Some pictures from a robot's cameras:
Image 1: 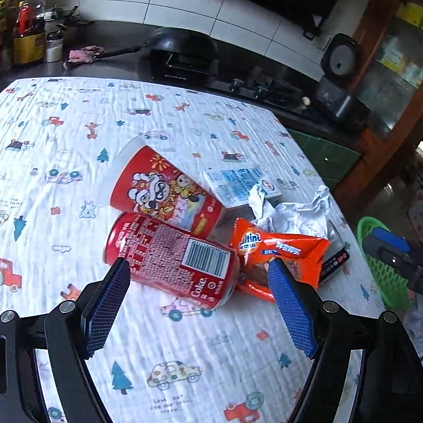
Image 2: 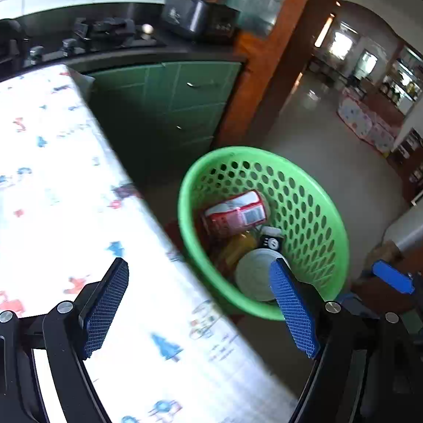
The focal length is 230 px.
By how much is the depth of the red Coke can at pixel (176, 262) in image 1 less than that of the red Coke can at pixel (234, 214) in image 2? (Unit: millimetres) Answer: 205 millimeters
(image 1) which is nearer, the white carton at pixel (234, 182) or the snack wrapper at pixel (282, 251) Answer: the snack wrapper
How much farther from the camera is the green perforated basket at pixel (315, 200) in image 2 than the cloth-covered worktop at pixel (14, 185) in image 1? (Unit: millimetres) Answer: 136 millimeters
